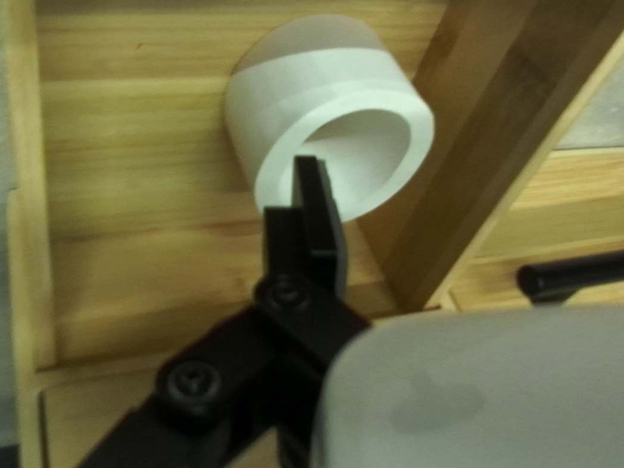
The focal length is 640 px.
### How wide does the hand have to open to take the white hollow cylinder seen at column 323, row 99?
~6.0 cm

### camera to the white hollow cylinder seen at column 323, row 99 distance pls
~18.8 cm

